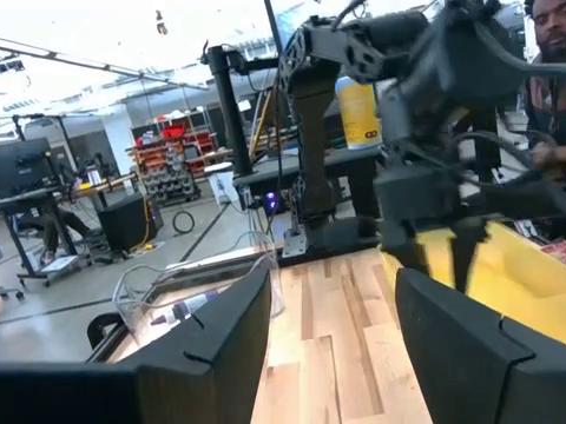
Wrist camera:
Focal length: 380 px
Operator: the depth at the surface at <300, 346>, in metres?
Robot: The camera is 0.509 metres from the surface at <300, 346>.
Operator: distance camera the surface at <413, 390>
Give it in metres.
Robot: Roughly 0.387 metres from the viewpoint.
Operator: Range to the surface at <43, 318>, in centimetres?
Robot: 333.1 centimetres.
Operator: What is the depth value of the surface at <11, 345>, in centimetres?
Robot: Approximately 298.2 centimetres.
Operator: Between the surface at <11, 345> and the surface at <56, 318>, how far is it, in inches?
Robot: Close to 13.9 inches.
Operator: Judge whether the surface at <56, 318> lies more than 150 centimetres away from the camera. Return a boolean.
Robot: true
